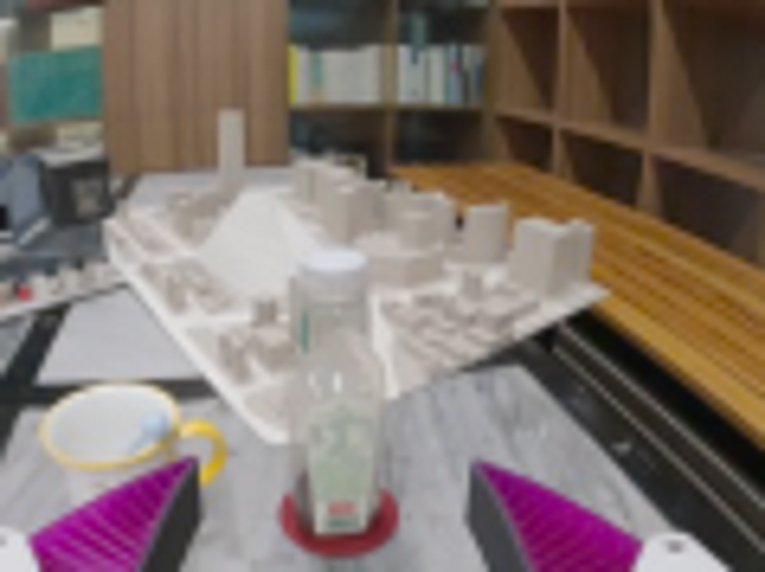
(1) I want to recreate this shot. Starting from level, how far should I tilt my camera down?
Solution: 23°.
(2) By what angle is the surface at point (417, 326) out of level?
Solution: 7°.
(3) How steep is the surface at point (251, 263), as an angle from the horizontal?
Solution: 27°.
